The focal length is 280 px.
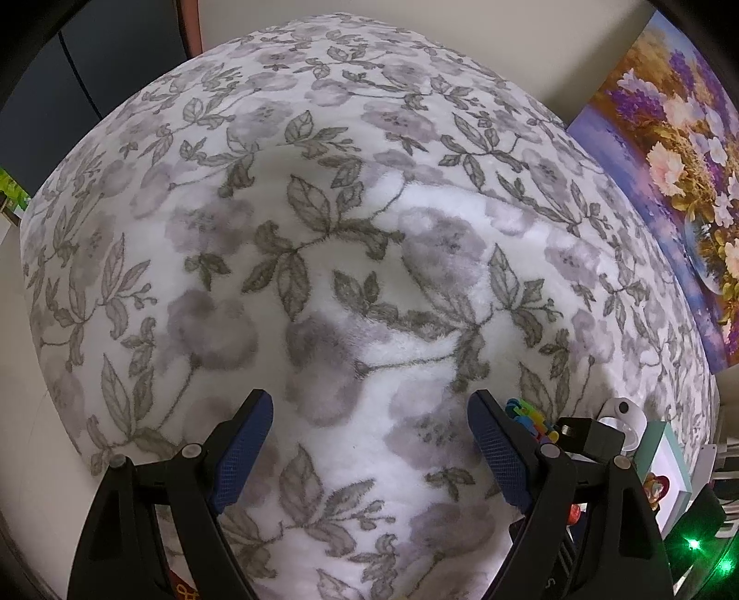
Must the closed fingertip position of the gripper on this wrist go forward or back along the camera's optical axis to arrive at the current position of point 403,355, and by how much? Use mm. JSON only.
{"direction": "forward", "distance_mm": 37}

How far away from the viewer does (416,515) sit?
14.5 centimetres

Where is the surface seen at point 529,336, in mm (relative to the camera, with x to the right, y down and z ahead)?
(117, 14, 183)

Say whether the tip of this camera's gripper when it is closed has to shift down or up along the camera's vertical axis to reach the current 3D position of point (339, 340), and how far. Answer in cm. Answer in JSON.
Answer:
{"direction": "up", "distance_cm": 2.1}

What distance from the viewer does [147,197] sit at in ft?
0.559

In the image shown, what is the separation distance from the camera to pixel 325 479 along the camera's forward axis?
144 millimetres

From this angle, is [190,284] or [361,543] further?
[190,284]

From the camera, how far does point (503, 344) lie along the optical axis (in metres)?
0.179

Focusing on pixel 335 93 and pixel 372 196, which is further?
pixel 335 93

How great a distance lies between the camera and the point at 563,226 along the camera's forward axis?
218mm

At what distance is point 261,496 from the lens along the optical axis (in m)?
0.136

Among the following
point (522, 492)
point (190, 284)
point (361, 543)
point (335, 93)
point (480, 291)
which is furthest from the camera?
point (335, 93)

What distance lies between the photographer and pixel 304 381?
15.6 cm

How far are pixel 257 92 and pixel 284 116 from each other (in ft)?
0.223

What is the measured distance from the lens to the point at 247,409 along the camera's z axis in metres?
0.097

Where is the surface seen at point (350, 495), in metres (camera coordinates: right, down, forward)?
(-0.011, 0.105, 0.144)

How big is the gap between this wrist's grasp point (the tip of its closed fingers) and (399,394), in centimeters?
3.8

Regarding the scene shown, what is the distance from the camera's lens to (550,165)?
24.1 cm

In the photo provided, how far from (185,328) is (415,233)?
165 mm

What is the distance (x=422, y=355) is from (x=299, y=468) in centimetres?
10.0

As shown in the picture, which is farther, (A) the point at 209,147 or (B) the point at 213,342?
(A) the point at 209,147

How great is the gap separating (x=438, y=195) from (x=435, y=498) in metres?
0.209

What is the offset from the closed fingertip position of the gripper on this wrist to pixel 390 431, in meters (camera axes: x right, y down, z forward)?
(0.013, 0.032, 0.026)

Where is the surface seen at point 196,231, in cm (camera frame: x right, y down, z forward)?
(-12.2, -6.1, 16.8)

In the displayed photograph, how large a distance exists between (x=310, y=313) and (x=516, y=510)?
20.3 cm

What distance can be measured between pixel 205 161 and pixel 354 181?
13.1cm

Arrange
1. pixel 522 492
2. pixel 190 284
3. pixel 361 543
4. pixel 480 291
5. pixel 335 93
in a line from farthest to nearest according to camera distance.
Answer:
1. pixel 335 93
2. pixel 480 291
3. pixel 190 284
4. pixel 361 543
5. pixel 522 492
